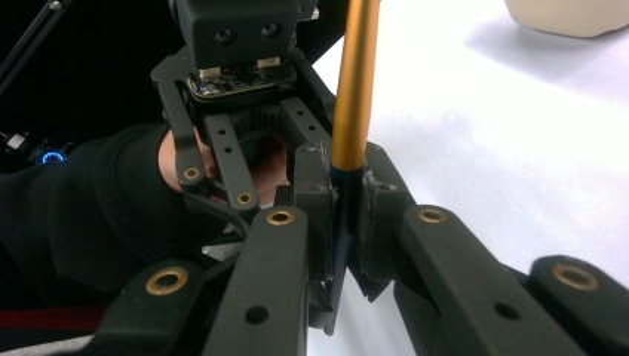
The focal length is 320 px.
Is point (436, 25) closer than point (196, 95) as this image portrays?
No

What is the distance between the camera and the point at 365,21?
7.6cm

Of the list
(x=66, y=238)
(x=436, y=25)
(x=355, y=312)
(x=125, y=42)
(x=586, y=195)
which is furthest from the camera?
(x=125, y=42)

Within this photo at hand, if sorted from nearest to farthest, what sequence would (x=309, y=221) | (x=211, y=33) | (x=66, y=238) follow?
(x=309, y=221) < (x=211, y=33) < (x=66, y=238)

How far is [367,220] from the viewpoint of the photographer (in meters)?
0.083

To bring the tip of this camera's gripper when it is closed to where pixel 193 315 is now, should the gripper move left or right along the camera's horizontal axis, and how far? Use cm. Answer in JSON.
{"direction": "left", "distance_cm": 2.9}

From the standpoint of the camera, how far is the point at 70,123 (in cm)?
92.9

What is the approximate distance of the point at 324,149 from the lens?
5.02 inches

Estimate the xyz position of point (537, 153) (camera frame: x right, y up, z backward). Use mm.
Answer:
(128, 14, -183)

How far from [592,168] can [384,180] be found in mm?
145

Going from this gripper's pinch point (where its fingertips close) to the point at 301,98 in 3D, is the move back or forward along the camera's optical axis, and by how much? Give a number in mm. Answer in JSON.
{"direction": "forward", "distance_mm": 50}

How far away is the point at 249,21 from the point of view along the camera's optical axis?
138 mm

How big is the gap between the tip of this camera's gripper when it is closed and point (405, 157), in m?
0.150

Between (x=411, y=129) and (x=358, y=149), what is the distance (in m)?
0.191

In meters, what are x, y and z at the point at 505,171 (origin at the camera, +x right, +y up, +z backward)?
(0.113, 0.004, -0.190)

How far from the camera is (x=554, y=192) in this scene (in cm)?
16.7

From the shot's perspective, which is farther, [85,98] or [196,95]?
[85,98]

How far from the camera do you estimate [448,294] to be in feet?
0.180

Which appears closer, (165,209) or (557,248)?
(557,248)

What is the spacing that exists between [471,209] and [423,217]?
13.4 cm

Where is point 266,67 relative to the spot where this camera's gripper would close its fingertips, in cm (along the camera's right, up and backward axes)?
(-3.2, 6.0, -4.4)

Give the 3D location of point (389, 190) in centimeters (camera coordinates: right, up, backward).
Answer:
(1.8, -0.3, -7.9)

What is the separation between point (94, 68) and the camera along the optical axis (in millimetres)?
880

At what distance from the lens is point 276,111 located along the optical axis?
15.2cm

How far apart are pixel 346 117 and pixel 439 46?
26.1cm

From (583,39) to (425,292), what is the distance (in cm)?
23.1

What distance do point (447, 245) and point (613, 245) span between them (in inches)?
5.07
